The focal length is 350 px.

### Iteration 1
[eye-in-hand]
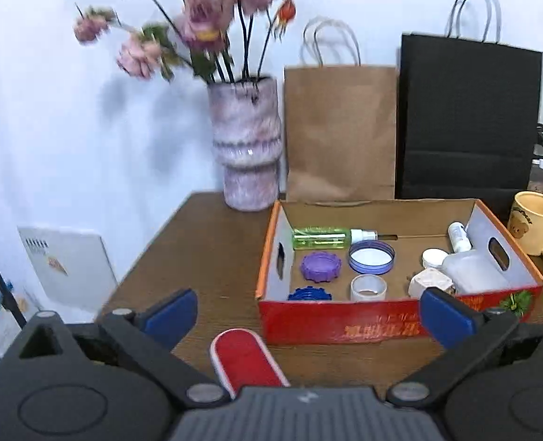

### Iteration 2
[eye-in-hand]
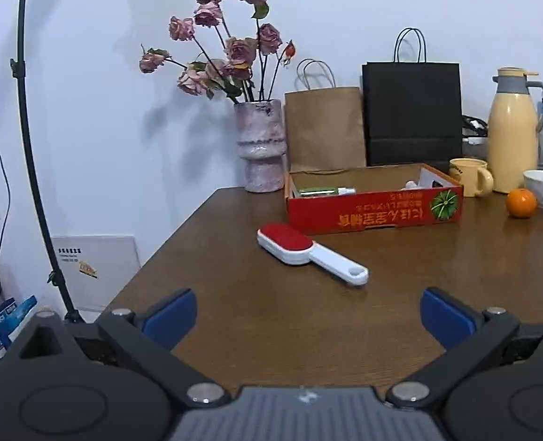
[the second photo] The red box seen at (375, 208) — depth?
Approximately 58.9 centimeters.
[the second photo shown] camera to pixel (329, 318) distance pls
Approximately 37.9 centimeters.
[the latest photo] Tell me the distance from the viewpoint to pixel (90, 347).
Somewhere near 8.6 centimeters.
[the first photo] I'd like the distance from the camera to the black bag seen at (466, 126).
The black bag seen at (466, 126) sits about 50.9 centimeters away.
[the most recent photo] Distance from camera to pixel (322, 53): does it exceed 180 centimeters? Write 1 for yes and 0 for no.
0
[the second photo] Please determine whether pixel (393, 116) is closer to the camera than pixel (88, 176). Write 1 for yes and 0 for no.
1
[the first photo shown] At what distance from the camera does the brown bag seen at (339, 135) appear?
Somewhere near 60.7 centimeters.
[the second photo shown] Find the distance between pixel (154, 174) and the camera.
Estimated at 108.0 centimeters.
